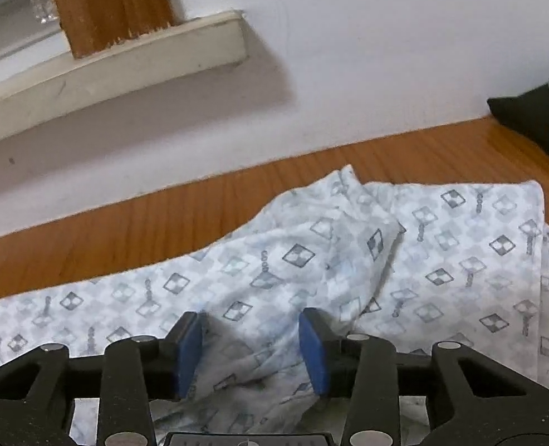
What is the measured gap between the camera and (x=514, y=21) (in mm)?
266

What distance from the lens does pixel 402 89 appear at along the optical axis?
0.290 meters

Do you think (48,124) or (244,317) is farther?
(48,124)

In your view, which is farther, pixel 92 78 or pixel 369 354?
pixel 92 78

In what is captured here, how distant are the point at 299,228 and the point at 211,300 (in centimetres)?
5.6

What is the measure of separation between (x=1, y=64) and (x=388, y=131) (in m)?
0.353

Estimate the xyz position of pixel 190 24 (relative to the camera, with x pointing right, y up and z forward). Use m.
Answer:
(-0.050, 0.121, 0.233)

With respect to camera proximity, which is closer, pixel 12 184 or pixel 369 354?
pixel 369 354

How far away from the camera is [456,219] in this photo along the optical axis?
0.186m

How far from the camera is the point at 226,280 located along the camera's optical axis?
0.589ft

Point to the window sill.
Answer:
[74, 73]

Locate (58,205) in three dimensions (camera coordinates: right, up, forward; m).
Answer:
(-0.172, 0.014, 0.304)

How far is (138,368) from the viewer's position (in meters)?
0.082

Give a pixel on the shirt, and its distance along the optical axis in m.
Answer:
(353, 251), 0.181 m

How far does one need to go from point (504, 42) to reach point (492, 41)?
0.013 m

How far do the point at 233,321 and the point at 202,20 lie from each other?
179 millimetres

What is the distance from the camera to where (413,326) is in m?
0.157

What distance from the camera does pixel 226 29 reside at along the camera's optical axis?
221 millimetres

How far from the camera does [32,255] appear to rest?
0.274 m
